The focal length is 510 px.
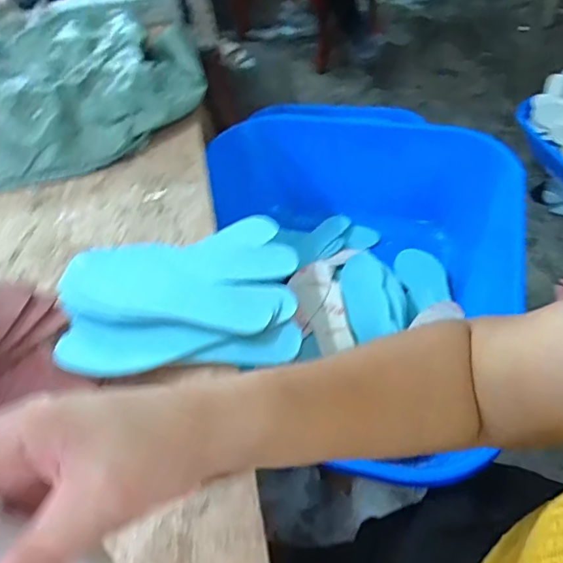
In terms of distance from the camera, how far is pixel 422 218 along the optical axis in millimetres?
890

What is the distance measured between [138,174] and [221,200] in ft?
0.856

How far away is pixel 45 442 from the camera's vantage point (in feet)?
0.686

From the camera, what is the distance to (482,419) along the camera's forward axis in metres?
0.345

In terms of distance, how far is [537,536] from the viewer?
245 mm

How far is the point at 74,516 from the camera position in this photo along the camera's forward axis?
0.636ft

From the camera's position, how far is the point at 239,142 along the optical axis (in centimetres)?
91.8

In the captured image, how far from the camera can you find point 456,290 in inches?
32.20

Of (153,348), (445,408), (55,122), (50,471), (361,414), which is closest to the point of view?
(50,471)

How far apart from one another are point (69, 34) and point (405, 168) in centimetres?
60.8

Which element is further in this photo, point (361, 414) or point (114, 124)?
point (114, 124)

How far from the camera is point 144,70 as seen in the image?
76.1cm

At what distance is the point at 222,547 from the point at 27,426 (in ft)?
0.700

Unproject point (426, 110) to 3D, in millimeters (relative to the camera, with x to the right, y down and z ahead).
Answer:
(671, -788, 2289)

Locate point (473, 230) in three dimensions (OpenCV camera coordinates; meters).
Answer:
(0.321, -0.086, 0.823)

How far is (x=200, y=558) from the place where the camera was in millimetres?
368

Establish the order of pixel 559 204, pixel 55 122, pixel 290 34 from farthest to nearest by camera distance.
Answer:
pixel 290 34, pixel 559 204, pixel 55 122

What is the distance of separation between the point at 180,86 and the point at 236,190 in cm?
22.5

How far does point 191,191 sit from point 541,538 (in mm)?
525

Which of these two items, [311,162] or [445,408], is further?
[311,162]

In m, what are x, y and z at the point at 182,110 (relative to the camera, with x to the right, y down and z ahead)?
(-0.141, -0.248, 0.747)

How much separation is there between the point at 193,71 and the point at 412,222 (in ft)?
1.446
